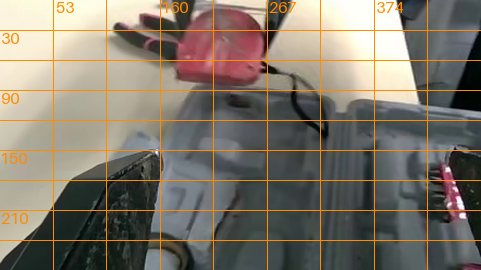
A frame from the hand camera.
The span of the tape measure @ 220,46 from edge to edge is 59 millimeters.
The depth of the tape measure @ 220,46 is 292 millimeters.
